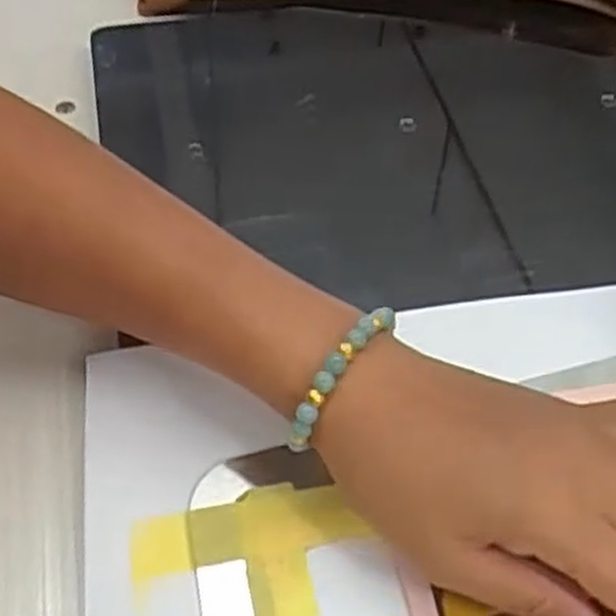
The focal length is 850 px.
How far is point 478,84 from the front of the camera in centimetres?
60.2

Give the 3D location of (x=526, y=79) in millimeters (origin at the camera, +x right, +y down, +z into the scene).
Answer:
(148, -155, 595)

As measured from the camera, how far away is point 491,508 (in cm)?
27.4

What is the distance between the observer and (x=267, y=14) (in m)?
0.558

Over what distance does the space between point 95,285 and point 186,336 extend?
4.3 cm

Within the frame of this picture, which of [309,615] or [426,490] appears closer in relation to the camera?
[426,490]

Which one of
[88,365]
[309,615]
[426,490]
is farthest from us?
[88,365]

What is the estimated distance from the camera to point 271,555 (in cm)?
32.5

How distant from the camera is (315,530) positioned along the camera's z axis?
1.090ft

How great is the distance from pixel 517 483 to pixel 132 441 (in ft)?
0.538

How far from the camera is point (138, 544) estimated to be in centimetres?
33.0

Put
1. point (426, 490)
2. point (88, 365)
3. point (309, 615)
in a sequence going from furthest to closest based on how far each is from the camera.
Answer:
point (88, 365) > point (309, 615) > point (426, 490)

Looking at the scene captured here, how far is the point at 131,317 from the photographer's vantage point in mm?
344

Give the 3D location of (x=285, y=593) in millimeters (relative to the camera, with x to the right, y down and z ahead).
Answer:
(-9, 108, 317)

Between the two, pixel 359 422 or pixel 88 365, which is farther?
pixel 88 365

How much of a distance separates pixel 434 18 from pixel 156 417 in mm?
340

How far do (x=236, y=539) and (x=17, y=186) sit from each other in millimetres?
160

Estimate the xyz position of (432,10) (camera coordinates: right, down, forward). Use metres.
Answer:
(0.079, -0.190, 0.561)

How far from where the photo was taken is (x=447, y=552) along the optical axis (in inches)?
11.13

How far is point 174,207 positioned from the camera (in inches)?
13.18

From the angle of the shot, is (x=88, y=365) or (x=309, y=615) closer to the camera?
(x=309, y=615)

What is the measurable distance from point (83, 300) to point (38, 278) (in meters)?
0.021

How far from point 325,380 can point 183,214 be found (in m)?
0.092
